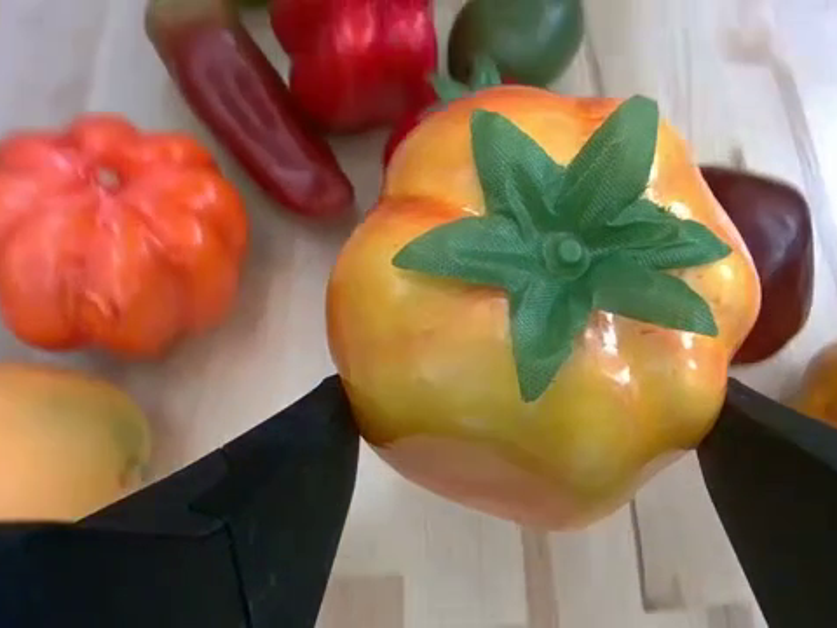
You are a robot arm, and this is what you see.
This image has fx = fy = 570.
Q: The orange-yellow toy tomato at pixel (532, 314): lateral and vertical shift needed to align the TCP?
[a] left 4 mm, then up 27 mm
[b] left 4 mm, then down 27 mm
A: [a]
